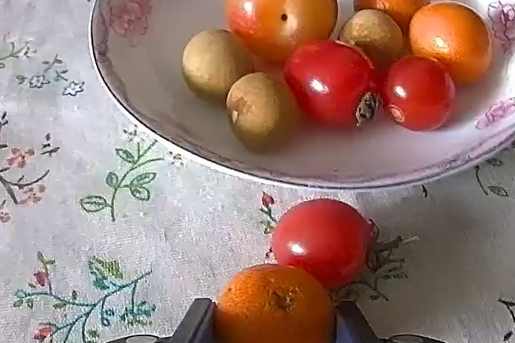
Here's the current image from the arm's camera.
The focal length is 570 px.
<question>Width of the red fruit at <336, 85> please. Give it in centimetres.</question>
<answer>Best guess: 3.5 cm.</answer>
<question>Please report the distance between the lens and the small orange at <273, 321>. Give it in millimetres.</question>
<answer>Roughly 138 mm.</answer>
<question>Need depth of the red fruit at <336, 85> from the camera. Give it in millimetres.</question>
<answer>That's 189 mm.</answer>
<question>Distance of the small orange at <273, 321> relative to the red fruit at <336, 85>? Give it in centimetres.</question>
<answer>approx 8.8 cm</answer>
